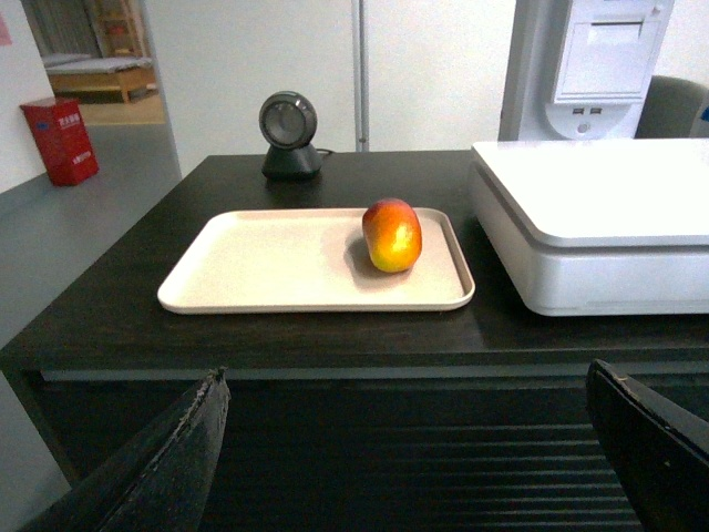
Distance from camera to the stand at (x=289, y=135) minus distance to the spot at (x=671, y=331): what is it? 34.2 cm
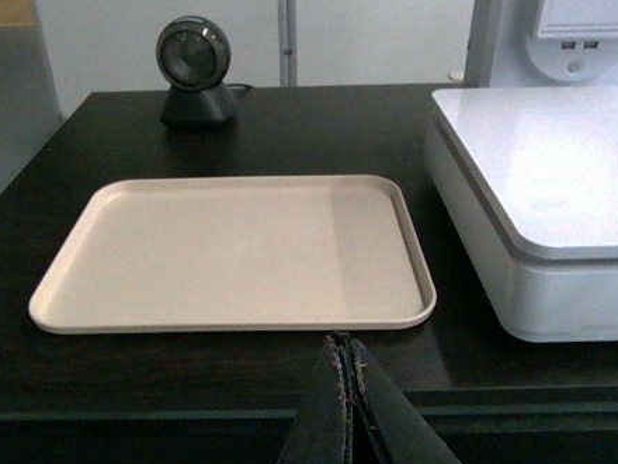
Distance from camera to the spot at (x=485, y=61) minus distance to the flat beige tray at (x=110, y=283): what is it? 20.1 cm
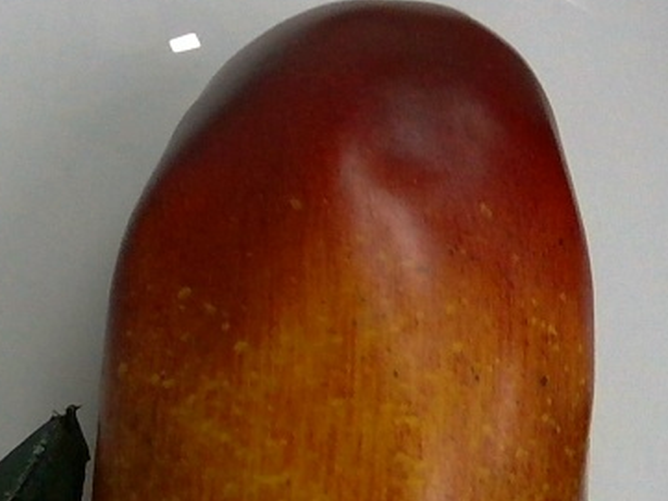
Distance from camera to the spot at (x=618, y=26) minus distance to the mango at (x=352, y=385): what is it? 11.0 cm
